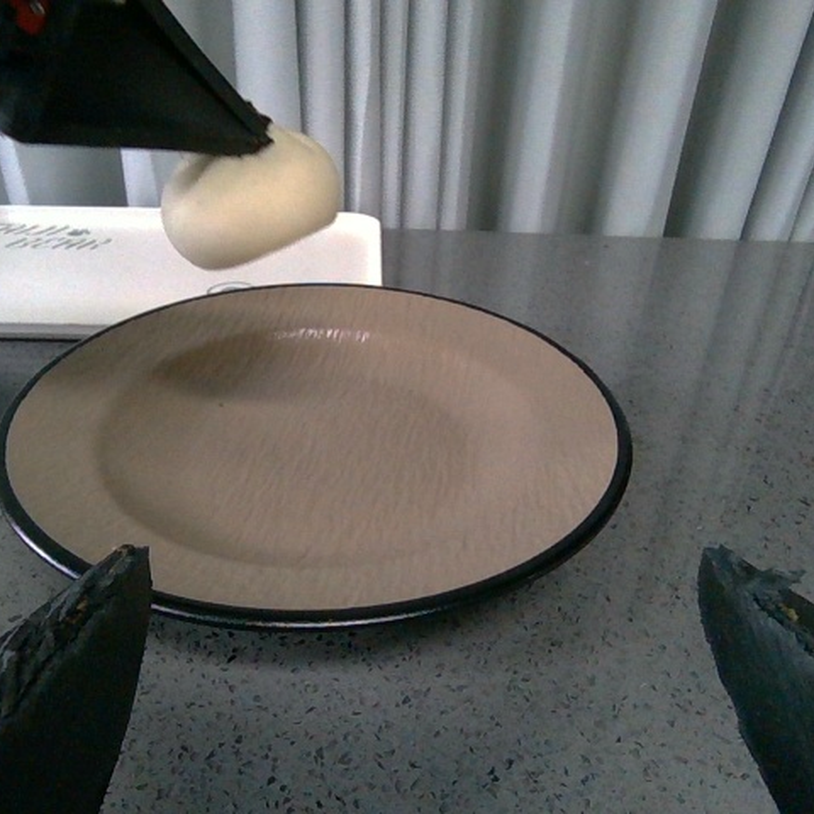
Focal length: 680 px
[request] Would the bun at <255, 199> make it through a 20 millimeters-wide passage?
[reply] No.
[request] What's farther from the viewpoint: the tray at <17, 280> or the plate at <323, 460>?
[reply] The tray is farther.
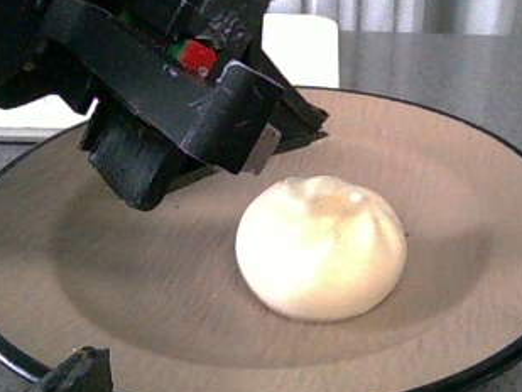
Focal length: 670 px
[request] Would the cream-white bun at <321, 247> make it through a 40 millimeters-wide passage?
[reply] No.
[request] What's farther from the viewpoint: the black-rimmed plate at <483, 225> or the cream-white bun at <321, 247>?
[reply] The black-rimmed plate is farther.
